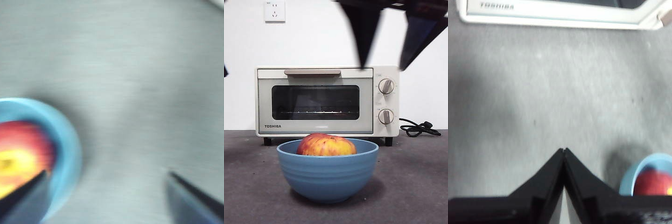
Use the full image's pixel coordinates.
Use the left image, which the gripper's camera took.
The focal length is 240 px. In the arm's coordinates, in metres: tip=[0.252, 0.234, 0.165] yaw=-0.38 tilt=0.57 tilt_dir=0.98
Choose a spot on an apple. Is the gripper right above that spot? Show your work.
Apple: at (6, 160)
Spot straight below the gripper: (90, 174)
Offset right in the picture ≈ -0.079 m
Offset up in the picture ≈ 0.012 m
Picture right, in the arm's axes = (cos(yaw), sin(yaw)) = (cos(-0.38), sin(-0.38)) = (0.929, -0.371)
Picture up, in the arm's axes = (-sin(yaw), cos(yaw)) = (0.371, 0.929)
Move = offset right · picture right + offset up · picture up = -0.079 · (0.929, -0.371) + 0.012 · (0.371, 0.929) = (-0.069, 0.040) m
Goal = tip + move = (0.252, 0.234) + (-0.069, 0.040) = (0.183, 0.274) m
Distance to move = √((-0.069)² + 0.040²) = 0.080 m
Lined up (within 0.02 m)? 0.080 ≥ 0.02, so no
